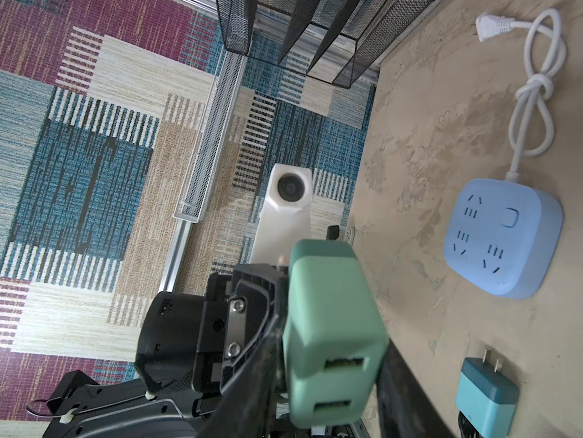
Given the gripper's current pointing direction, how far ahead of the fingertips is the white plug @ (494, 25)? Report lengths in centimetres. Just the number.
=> 32.5
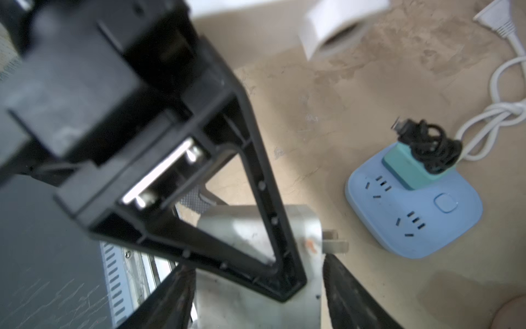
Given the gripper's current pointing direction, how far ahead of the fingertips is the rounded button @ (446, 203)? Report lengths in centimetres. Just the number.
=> 8.2
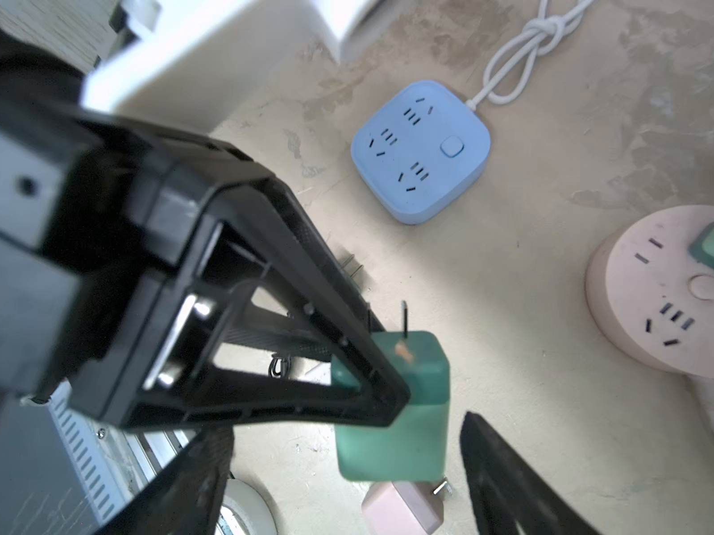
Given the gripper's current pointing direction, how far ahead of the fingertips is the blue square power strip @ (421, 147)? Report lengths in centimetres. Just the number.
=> 20.4
